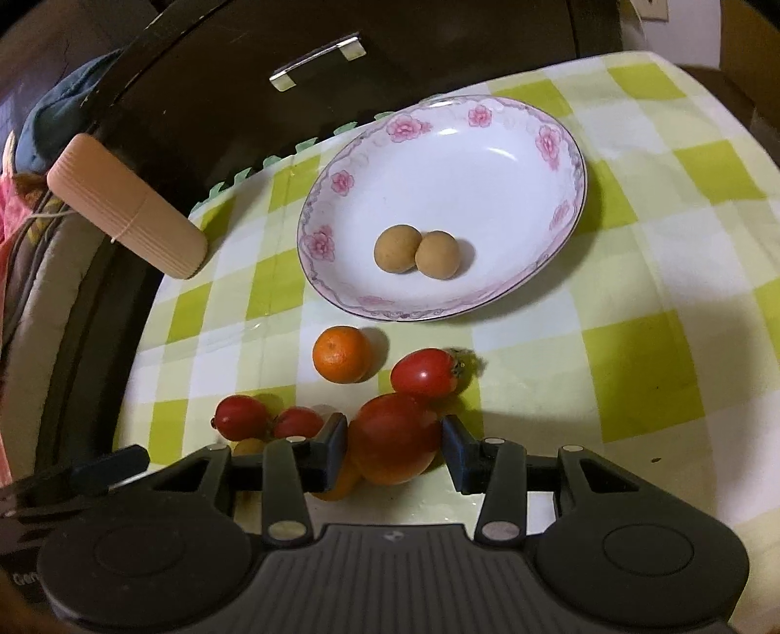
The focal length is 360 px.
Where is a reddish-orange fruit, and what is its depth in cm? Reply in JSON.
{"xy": [393, 439], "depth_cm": 12.9}
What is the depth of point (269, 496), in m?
0.067
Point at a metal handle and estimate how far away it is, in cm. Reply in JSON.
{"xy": [353, 49], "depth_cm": 22.9}
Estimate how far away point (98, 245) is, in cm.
30.8
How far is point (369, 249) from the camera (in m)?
0.231
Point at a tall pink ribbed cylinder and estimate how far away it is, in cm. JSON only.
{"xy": [127, 205], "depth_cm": 23.4}
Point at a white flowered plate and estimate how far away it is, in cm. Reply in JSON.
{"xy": [317, 229], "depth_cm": 23.3}
